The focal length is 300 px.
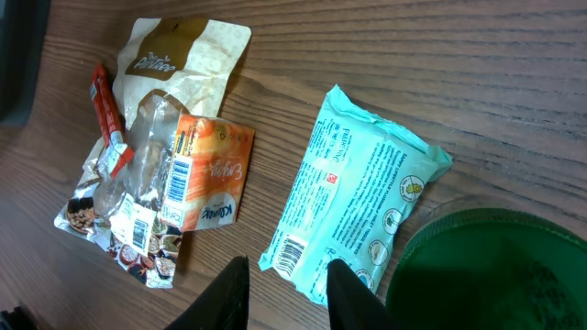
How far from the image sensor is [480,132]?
156 millimetres

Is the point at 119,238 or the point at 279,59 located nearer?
the point at 279,59

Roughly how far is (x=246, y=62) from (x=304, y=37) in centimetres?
5.1

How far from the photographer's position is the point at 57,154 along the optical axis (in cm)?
37.3

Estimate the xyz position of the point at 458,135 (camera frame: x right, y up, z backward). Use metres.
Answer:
(0.091, 0.016, -0.162)

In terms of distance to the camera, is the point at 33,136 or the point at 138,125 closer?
the point at 138,125

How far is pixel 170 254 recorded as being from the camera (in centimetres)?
23.8

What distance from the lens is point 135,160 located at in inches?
9.70

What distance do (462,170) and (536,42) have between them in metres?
0.072

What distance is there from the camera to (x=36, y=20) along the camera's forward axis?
15.45 inches

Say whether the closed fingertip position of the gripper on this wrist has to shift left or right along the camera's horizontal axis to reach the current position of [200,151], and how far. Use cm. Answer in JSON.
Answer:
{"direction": "left", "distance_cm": 5.6}

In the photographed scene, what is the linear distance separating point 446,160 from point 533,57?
0.066 m

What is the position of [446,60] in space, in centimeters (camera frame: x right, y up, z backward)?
(8.7, 5.8, -16.6)

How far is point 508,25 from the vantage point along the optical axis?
15.3 centimetres

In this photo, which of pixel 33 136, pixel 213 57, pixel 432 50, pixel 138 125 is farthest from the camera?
pixel 33 136

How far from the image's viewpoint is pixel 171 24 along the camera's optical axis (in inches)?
10.45

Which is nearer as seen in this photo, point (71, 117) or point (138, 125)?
point (138, 125)

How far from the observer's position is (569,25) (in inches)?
5.56

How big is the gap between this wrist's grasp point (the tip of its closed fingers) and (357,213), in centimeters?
7.9

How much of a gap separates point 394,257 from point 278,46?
0.165m

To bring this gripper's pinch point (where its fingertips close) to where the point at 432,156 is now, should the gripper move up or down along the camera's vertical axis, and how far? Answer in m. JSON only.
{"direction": "up", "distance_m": 0.039}

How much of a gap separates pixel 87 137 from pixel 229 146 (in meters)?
0.239

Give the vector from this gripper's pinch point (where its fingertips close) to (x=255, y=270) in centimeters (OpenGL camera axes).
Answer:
(-2.6, -4.5, -12.7)

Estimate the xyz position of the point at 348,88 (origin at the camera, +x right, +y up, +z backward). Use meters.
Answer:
(0.038, 0.049, -0.192)

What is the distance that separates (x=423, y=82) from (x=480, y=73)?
2.8 cm

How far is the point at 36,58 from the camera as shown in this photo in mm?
403

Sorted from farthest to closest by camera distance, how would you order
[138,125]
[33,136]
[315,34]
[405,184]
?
[33,136]
[138,125]
[315,34]
[405,184]
